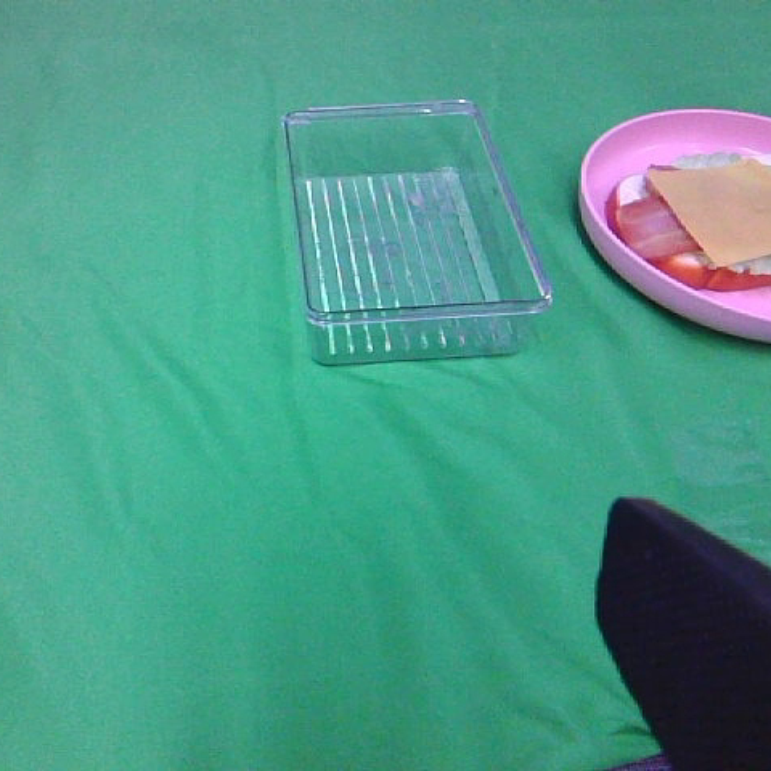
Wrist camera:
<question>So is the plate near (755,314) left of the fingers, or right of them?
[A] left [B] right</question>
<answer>B</answer>
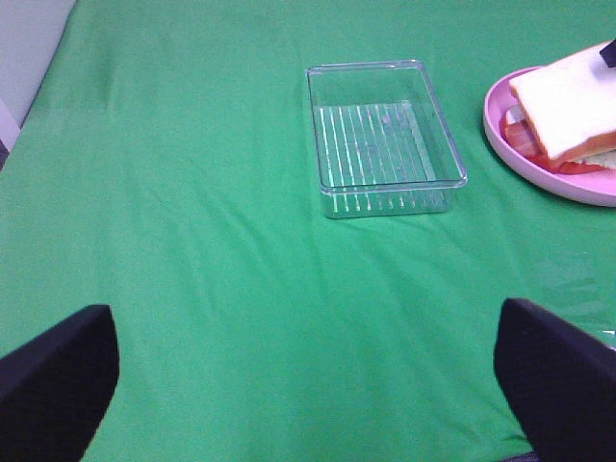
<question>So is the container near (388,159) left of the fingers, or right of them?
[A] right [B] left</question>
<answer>A</answer>
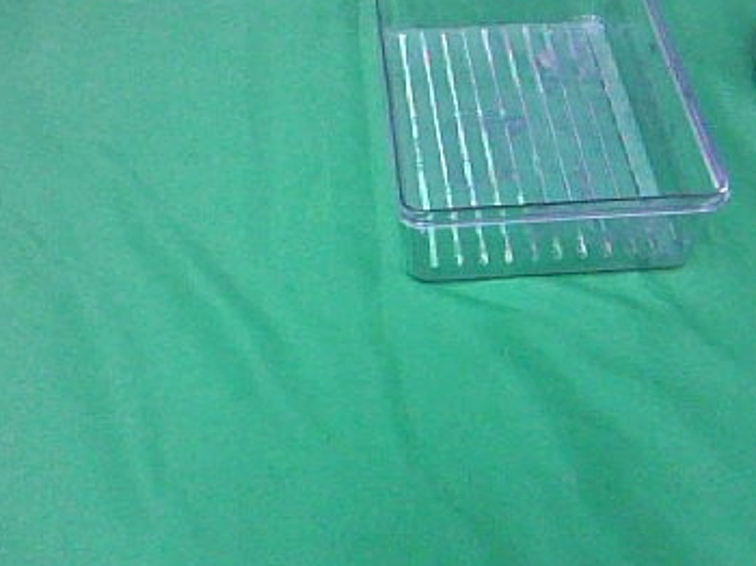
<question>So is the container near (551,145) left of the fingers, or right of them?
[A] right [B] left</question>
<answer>A</answer>
